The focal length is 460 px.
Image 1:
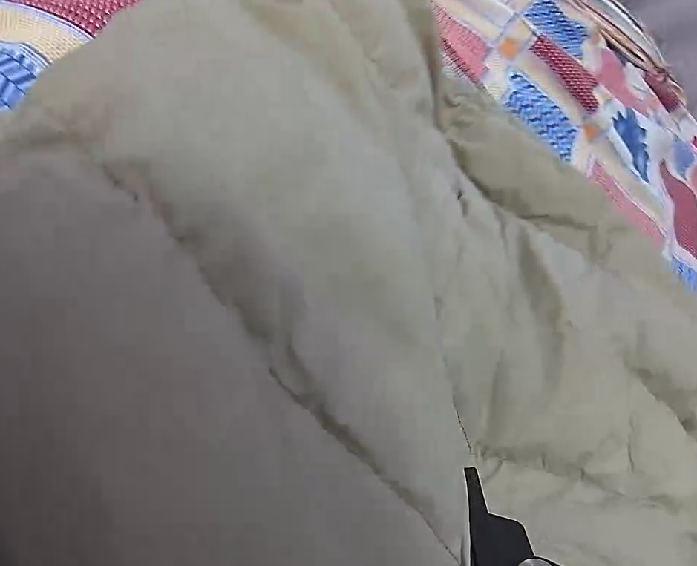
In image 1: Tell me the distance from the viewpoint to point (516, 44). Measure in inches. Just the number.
14.5
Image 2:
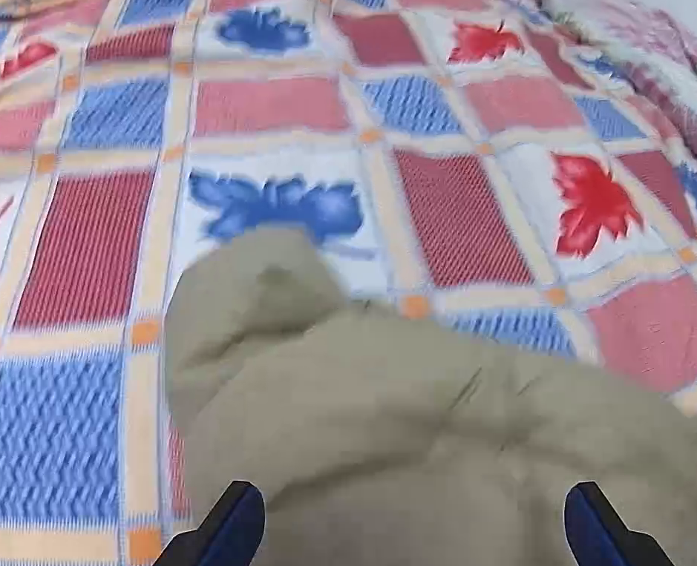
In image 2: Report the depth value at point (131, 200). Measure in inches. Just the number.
13.2
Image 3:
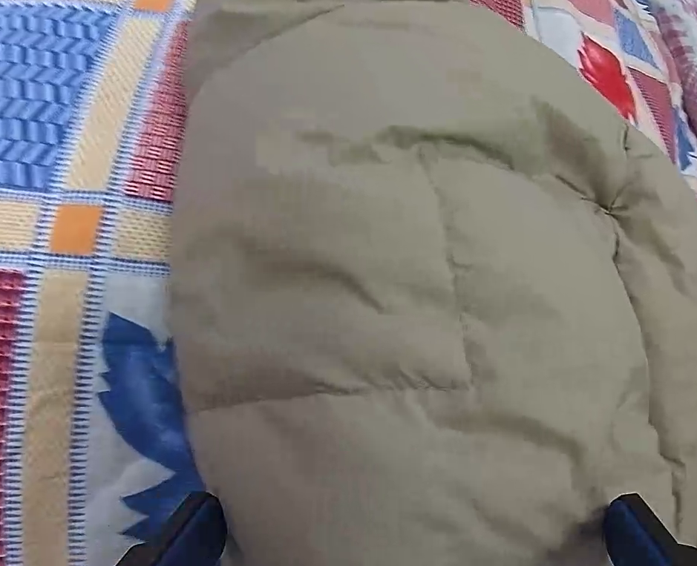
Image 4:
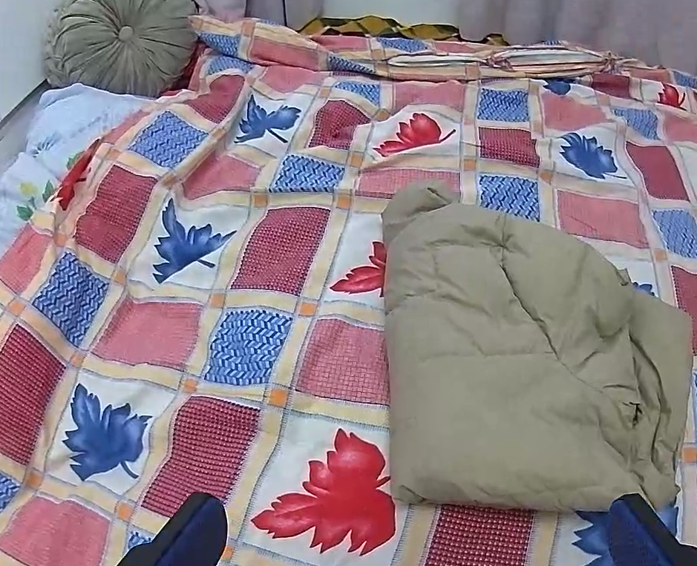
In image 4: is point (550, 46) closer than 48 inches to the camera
Yes.
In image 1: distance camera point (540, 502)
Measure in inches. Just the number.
6.2
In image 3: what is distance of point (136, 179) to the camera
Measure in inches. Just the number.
6.4
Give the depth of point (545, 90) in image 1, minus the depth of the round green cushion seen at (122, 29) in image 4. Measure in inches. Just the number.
-16.6
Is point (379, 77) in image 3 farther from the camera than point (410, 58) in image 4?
No.
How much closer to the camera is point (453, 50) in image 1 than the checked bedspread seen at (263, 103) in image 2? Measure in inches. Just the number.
3.8
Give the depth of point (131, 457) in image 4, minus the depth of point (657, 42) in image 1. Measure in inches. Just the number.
-9.0
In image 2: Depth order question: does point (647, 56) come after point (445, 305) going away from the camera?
Yes.
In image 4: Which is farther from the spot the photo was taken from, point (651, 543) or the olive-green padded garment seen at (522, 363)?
olive-green padded garment seen at (522, 363)
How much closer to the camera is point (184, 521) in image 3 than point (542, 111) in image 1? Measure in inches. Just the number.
11.1
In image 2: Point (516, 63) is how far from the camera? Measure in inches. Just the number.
20.5
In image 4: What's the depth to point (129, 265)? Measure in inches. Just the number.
23.5
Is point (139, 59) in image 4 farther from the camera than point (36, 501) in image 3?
Yes.
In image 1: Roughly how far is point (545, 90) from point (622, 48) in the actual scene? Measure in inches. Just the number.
15.4
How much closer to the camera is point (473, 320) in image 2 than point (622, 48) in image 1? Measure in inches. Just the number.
11.5
